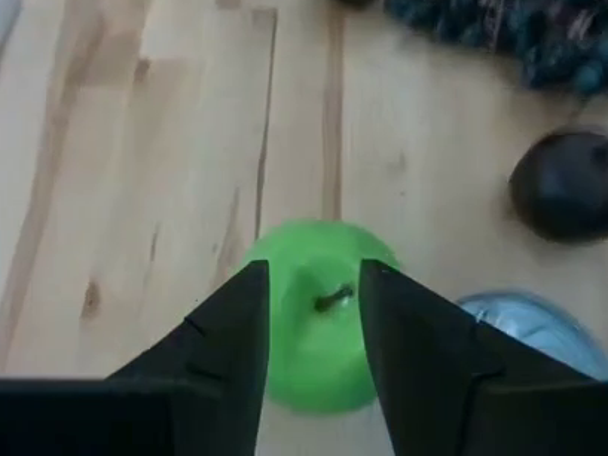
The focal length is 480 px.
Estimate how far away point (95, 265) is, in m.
0.26
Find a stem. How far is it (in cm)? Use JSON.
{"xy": [326, 302], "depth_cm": 17.8}
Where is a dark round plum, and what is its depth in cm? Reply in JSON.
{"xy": [577, 186], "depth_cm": 21.5}
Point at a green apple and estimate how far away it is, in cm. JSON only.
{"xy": [314, 250], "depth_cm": 17.9}
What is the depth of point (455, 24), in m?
0.29
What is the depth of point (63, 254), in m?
0.26
